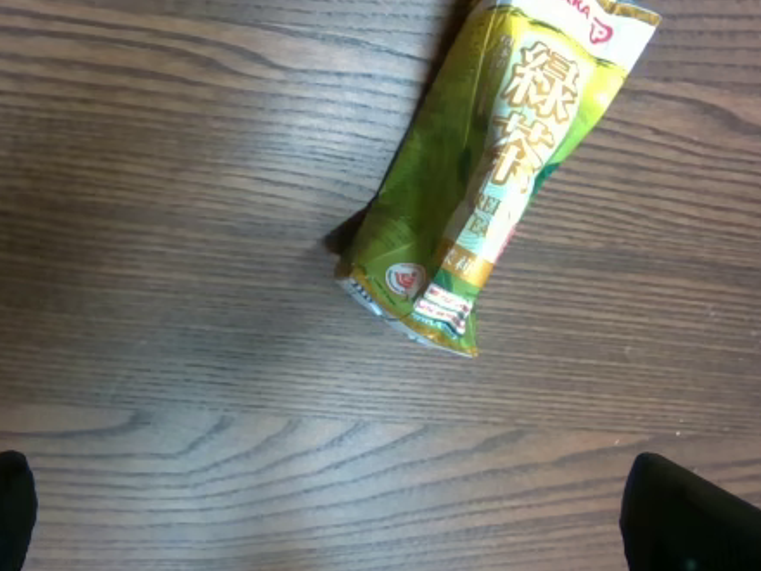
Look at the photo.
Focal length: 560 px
### What is the projected distance from the fingertips to the green packet at x=552, y=38 along the approach direction?
~118 mm

### Is the green packet at x=552, y=38 on the gripper's line, within 50 mm? Yes or no?
no

